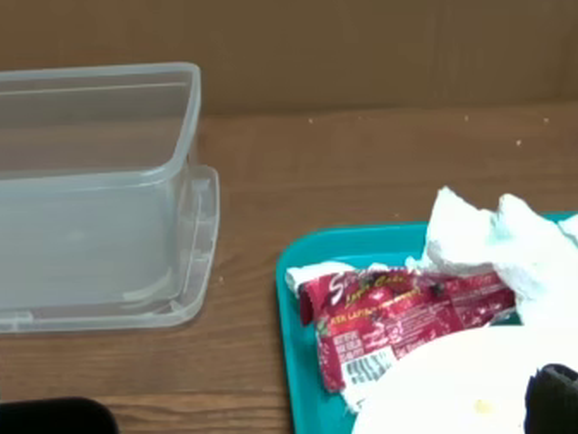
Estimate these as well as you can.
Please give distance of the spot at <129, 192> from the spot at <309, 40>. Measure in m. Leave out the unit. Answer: 0.348
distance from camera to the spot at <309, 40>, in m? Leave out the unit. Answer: 0.576
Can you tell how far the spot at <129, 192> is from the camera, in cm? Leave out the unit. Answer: 29.2
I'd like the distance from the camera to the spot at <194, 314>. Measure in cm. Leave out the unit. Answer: 34.9
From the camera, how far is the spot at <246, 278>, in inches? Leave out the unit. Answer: 15.0
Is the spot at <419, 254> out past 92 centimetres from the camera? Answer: Nope
